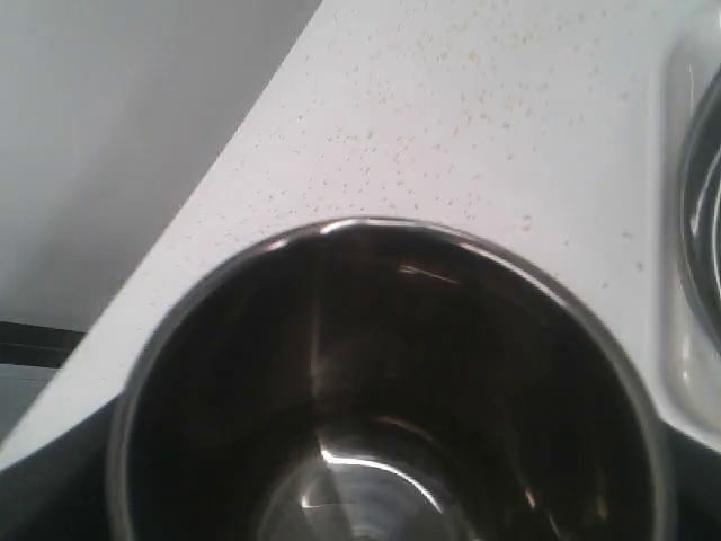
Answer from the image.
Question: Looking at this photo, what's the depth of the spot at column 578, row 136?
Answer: 30.0 centimetres.

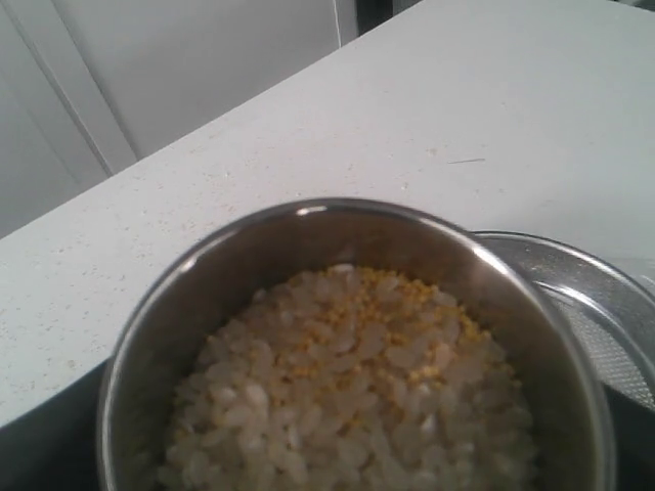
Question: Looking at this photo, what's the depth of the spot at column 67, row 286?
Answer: 45.3 centimetres.

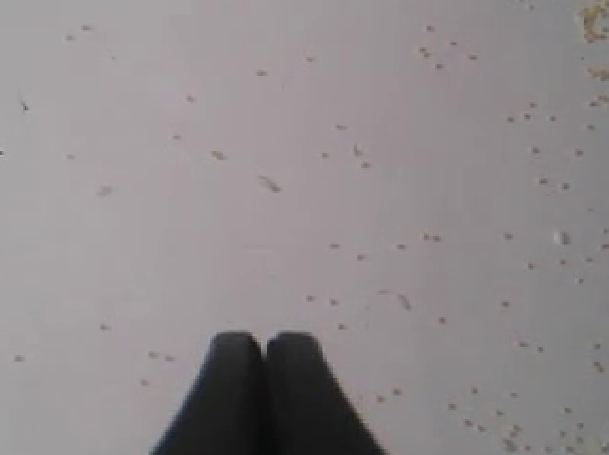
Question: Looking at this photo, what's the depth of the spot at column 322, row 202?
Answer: 29.1 centimetres.

